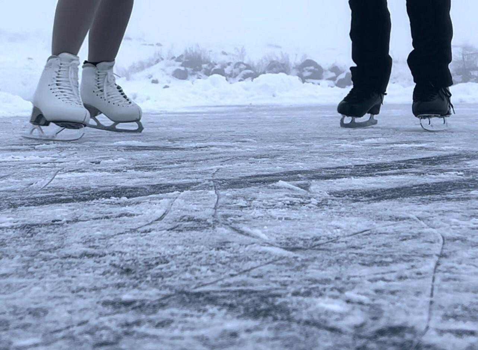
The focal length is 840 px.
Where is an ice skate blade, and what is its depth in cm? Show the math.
Location: (54, 133)
Opposite edges: (23, 133), (84, 133)
Size in pixels = 84 − 23 = 61 px
Actual size ≈ 19.9 cm
Distance from the camera = focal length × actual size ÷ size in pixels = 840 × 19.9 ÷ 61 = 274.0 cm
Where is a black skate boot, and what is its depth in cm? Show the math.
Location: (432, 106)
Opposite edges: (426, 84), (439, 130)
Size in pixels = √((439 − 426)² + (130 − 84)²) = 48 px
Actual size ≈ 16.9 cm
Distance from the camera = focal length × actual size ÷ size in pixels = 840 × 16.9 ÷ 48 = 295.7 cm
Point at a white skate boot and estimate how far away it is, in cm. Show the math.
Location: (59, 102)
Opposite edges: (54, 140), (63, 53)
Size in pixels = √((63 − 54)² + (140 − 53)²) = 87 px
Actual size ≈ 26.7 cm
Distance from the camera = focal length × actual size ÷ size in pixels = 840 × 26.7 ÷ 87 = 257.8 cm
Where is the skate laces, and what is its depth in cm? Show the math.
Location: (67, 84)
Opposite edges: (62, 62), (70, 103)
Size in pixels = √((70 − 62)² + (103 − 62)²) = 42 px
Actual size ≈ 13.0 cm
Distance from the camera = focal length × actual size ÷ size in pixels = 840 × 13.0 ÷ 42 = 260.0 cm
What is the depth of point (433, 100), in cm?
293.7
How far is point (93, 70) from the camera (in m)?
2.90
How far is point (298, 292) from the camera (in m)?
1.31
